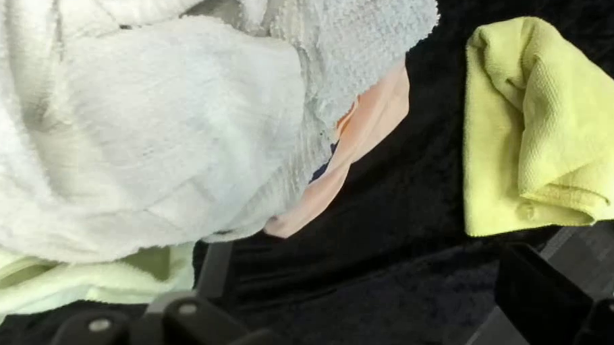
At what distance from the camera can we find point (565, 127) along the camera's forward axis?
0.372 meters

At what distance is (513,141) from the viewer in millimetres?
402

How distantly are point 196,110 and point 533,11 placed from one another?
0.304 metres

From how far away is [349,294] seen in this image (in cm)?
40.4

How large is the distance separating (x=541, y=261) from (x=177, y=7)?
0.597 ft

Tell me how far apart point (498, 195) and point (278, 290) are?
19.5 cm

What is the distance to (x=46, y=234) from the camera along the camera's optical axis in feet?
0.712

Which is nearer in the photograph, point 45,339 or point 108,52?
point 108,52

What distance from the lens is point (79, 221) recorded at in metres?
0.218

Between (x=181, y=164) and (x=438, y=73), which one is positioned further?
(x=438, y=73)

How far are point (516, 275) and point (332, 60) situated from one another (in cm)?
13.5

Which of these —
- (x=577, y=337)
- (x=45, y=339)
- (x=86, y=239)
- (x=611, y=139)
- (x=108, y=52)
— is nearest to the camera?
(x=577, y=337)

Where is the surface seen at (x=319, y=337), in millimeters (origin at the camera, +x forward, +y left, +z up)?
(403, -10, -136)

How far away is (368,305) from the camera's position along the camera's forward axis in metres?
0.411

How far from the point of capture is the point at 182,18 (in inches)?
8.68

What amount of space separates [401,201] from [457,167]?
0.054 meters

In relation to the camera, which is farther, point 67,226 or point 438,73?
point 438,73

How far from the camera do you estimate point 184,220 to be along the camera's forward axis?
0.243 meters

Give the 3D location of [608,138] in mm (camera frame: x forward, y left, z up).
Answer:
(387, -225, 25)

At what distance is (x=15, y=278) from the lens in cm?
22.7

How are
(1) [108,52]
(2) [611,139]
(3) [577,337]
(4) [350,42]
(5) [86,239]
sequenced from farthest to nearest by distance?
(2) [611,139]
(4) [350,42]
(5) [86,239]
(1) [108,52]
(3) [577,337]

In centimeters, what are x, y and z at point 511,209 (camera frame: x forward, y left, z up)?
(42.0, -16.8, -3.1)

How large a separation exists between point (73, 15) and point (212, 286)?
0.544 feet
